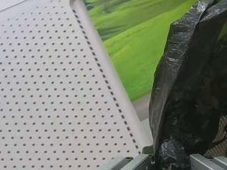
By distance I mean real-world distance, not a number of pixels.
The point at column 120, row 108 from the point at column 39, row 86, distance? 17.7 centimeters.
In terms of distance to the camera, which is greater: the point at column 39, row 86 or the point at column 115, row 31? The point at column 115, row 31.
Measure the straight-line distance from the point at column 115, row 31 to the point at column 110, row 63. 56.5 centimeters.
